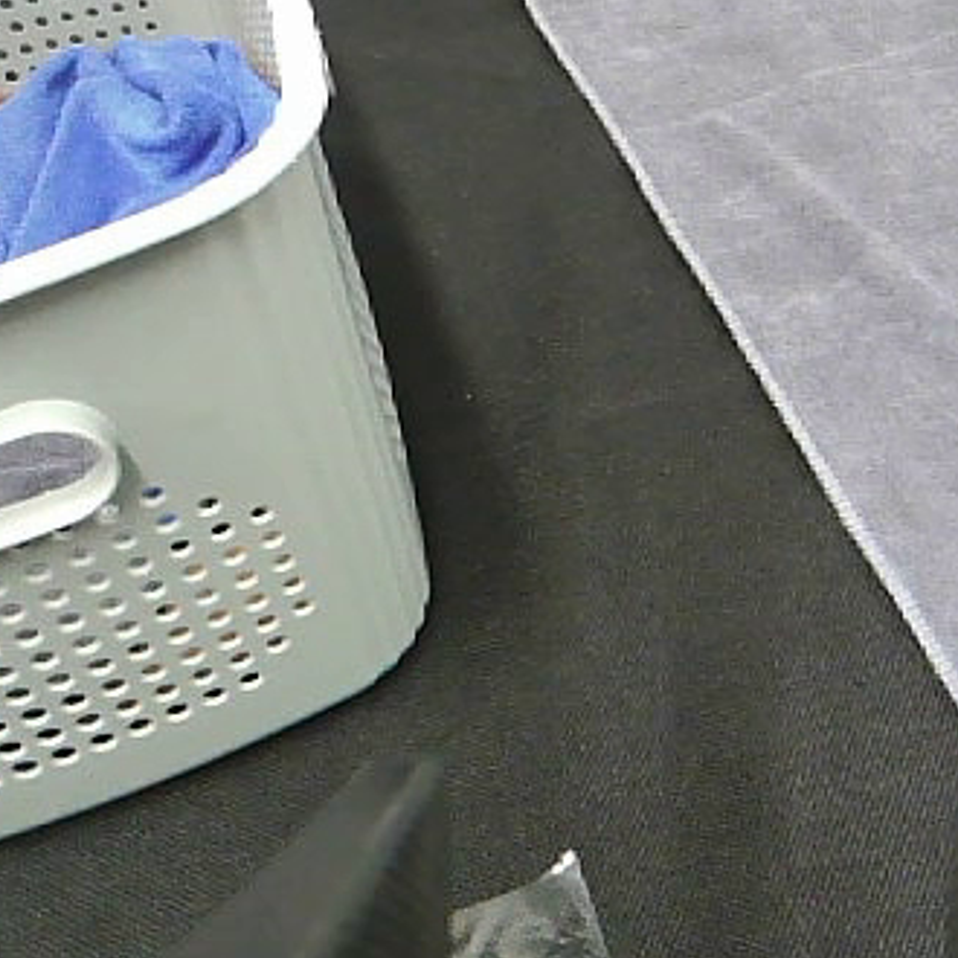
Operator: How far must the end effector travel sideways and vertically to aim directly at the bright blue cloth at (7, 155), in inches?
Robot: 8.7 in to the left and 0.2 in up
Operator: Along the approach vector, what's the offset from the TCP to the bright blue cloth at (7, 155), in inches?
Robot: 15.2 in
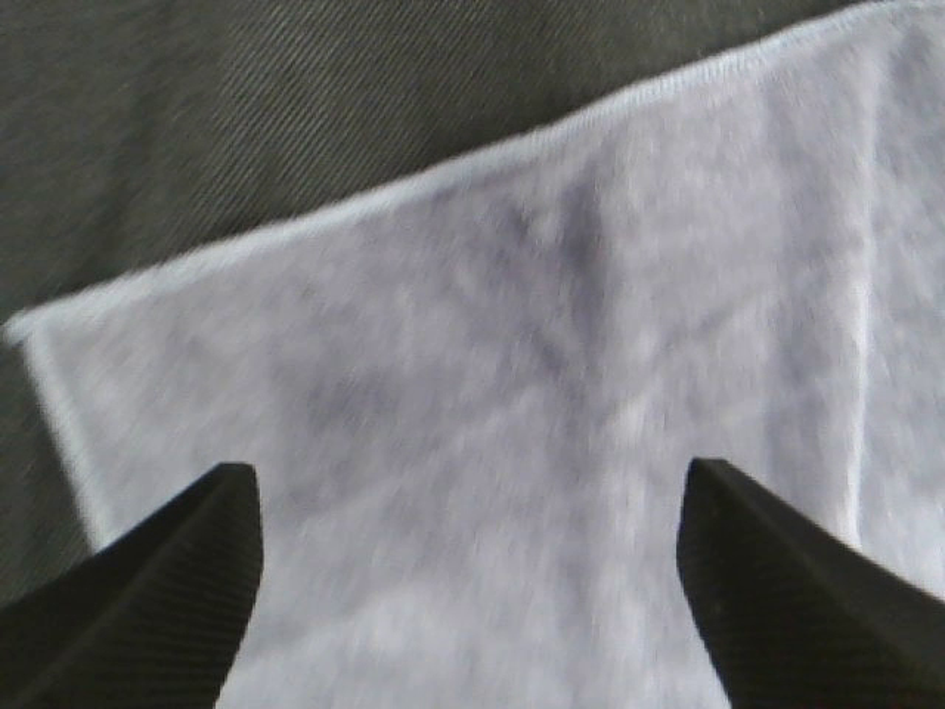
Operator: Along the approach vector, what's the offset from the TCP to the towel at (561, 386), in inches?
Robot: 2.9 in
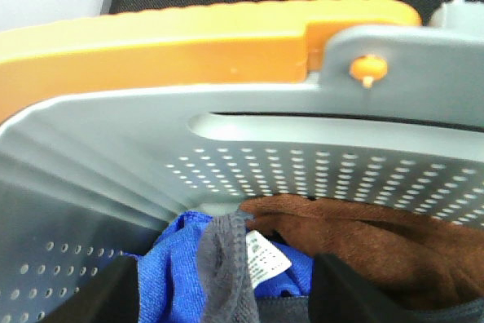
Operator: Along the approach vector, what's the offset from the TCP to the brown cloth at (371, 245), in inches?
Robot: 3.0 in
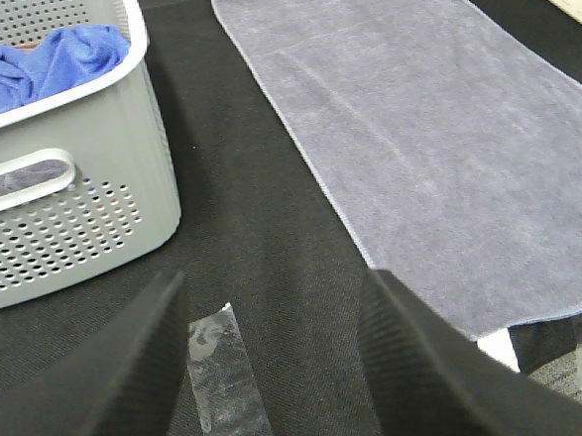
Operator: Along the approach vector, what's the offset from the TCP to the bright blue cloth at (37, 64), in inches?
Robot: 15.2 in
